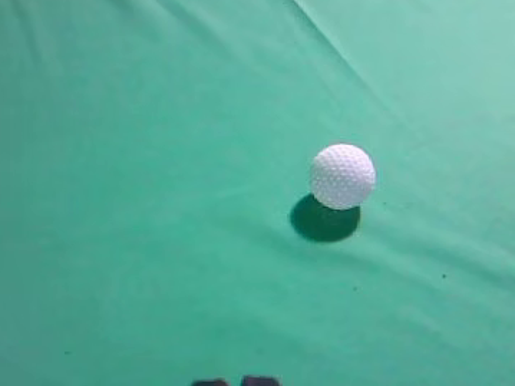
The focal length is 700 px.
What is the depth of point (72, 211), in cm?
43.8
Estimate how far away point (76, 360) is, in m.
0.37
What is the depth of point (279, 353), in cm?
37.0
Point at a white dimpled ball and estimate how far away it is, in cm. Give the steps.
Pixel: (342, 167)
Edges: (310, 176), (375, 176)
Size in pixels = 375 - 310 = 65 px
Physical size ~ 3.8 cm
Distance = focal length * physical size / size in pixels = 700 * 3.8 / 65 = 40.9 cm
